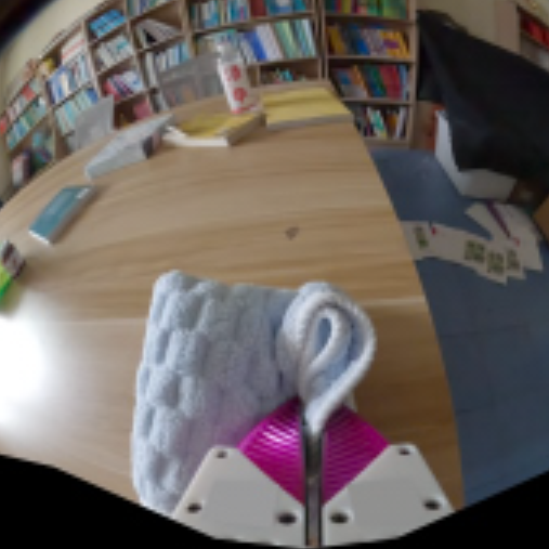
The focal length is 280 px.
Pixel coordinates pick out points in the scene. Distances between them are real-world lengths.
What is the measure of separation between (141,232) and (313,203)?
10.07 inches

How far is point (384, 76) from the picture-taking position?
1454mm

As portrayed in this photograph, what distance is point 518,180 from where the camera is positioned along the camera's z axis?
1.178 meters

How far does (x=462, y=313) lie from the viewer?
3.163ft

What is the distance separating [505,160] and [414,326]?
5.221 feet

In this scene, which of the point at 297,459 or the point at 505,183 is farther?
the point at 505,183

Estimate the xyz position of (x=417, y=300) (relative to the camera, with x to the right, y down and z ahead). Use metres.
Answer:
(0.136, 0.024, 0.247)

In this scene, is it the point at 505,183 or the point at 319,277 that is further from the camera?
the point at 505,183

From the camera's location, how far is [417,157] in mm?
1733

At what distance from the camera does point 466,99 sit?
1.036 meters

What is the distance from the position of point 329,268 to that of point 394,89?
1920 mm

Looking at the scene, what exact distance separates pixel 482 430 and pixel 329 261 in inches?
36.65

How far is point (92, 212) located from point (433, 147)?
2.172 meters

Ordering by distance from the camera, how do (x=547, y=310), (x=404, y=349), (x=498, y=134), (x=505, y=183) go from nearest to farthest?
(x=404, y=349), (x=547, y=310), (x=498, y=134), (x=505, y=183)

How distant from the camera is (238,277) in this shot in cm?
30.2

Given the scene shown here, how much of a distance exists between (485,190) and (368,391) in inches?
68.23

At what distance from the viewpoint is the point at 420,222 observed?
4.307ft

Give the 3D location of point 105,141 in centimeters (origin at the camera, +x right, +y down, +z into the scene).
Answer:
(-68.9, -53.6, 88.3)

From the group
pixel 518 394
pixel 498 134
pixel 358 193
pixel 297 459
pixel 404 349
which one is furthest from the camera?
pixel 498 134

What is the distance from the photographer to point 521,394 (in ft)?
2.257

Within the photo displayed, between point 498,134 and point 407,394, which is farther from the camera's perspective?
point 498,134

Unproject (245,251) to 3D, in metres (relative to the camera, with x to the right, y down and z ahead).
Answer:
(-0.034, -0.026, 0.325)

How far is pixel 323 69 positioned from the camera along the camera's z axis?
57.68 inches
